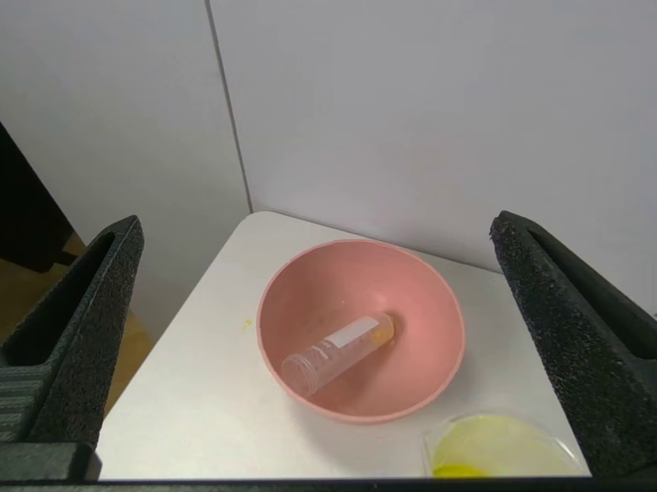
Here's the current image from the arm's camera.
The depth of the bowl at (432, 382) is 0.309 metres.
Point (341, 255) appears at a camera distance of 0.376 metres.
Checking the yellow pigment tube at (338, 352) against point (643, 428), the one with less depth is point (643, 428).
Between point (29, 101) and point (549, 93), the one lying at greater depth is point (29, 101).
